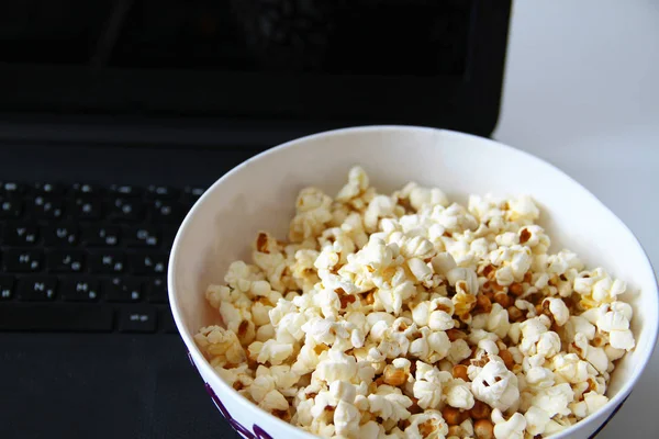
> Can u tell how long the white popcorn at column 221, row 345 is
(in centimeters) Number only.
3
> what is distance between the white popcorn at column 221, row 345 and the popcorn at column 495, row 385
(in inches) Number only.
5
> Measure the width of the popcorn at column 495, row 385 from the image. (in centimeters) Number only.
2
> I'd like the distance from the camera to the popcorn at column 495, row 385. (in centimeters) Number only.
53
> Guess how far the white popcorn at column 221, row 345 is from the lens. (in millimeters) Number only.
554
